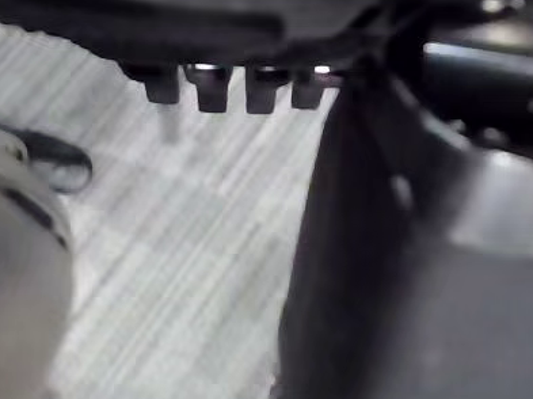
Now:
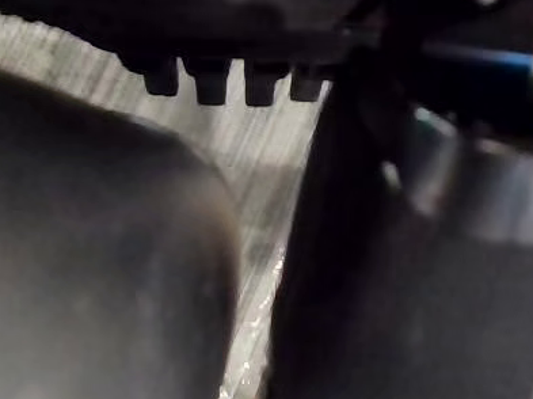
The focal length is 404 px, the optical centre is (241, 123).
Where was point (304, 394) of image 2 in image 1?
on the gripper
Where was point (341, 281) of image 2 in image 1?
on the gripper
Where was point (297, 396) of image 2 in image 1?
on the gripper
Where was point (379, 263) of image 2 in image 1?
on the gripper
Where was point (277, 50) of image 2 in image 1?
on the gripper
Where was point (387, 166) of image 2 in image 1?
on the gripper
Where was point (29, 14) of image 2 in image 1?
on the gripper
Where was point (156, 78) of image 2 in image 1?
on the gripper
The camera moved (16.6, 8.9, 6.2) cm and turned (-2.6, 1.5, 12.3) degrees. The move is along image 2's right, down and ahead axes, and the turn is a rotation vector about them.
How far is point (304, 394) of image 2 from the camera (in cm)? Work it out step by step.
Same point in image 1: it moves with the camera, so can't triangulate
Depth ≈ 6.4 cm
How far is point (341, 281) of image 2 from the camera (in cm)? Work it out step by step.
Same point in image 1: it moves with the camera, so can't triangulate
Depth ≈ 5.7 cm
